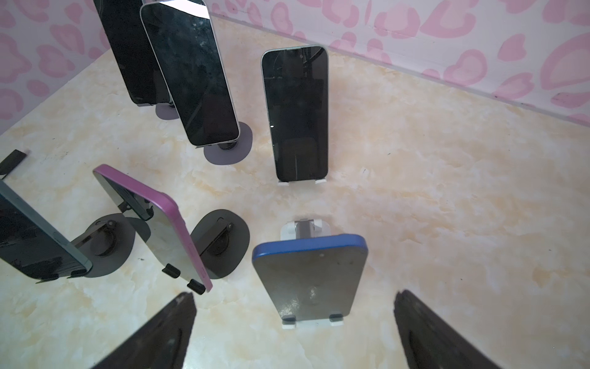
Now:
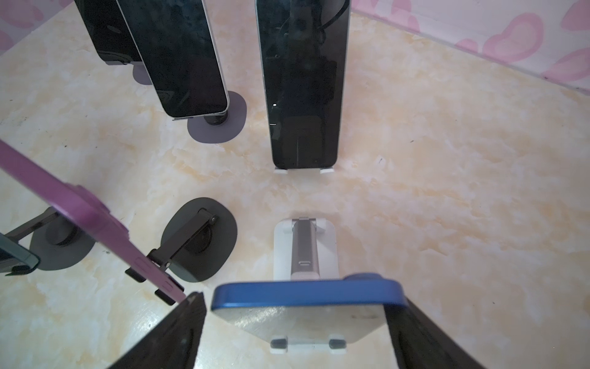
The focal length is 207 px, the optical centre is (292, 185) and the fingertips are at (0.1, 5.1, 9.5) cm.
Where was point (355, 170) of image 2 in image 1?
[344, 180]
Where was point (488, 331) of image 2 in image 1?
[458, 302]
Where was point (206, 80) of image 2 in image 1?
[221, 114]
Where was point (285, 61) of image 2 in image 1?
[283, 98]
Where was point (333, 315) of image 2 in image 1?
[322, 262]
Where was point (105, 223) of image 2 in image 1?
[177, 216]
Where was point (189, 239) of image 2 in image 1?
[212, 241]
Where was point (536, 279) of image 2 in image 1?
[494, 257]
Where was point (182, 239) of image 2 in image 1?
[207, 241]
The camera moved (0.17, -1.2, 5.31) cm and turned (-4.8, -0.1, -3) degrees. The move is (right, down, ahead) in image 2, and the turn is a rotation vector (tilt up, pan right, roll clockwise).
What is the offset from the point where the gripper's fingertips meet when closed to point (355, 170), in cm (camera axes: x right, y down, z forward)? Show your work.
Same point in image 1: (344, 180)
Lens distortion: small
Without the rotation = (344, 180) rotated by (4.8, 0.1, 3) degrees = (345, 165)
Parallax in x = 345 - 355 = -10 px
Pixels from centre = 345 - 292 = 53 px
Depth = (focal length * move right - pixels from centre * move ahead) / parallax = (207 * 0.17 - 53 * 5.31) / (-10) = (35.19 - 281.43) / (-10) = -246.24 / (-10) = 24.6 cm
Right of the camera ~ 7.5 cm
Down from the camera ~ -1.6 cm
Offset = (right, down, depth) - fingertips = (7.5, -1.6, 24.6) - (0.1, 5.1, 9.5) = (7.4, -6.7, 15.1) cm
If I closed now, would that point be between the fingertips? no
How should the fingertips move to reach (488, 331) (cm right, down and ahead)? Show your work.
Same point in image 1: (458, 302)
Lens distortion: small
Without the rotation = (458, 302) rotated by (4.8, 0.1, 3) degrees = (446, 288)
Parallax in y = 288 - 331 = -43 px
Pixels from centre = 288 - 185 = 103 px
Depth = (focal length * move down - pixels from centre * move ahead) / parallax = (207 * (-1.2) - 103 * 5.31) / (-43) = (-248.4 - 546.93) / (-43) = -795.33 / (-43) = 18.5 cm
Right of the camera ~ 17.6 cm
Down from the camera ~ 12.2 cm
Offset = (right, down, depth) - fingertips = (17.6, 12.2, 18.5) - (0.1, 5.1, 9.5) = (17.5, 7.1, 9.0) cm
If I closed now, would that point be between the fingertips? no
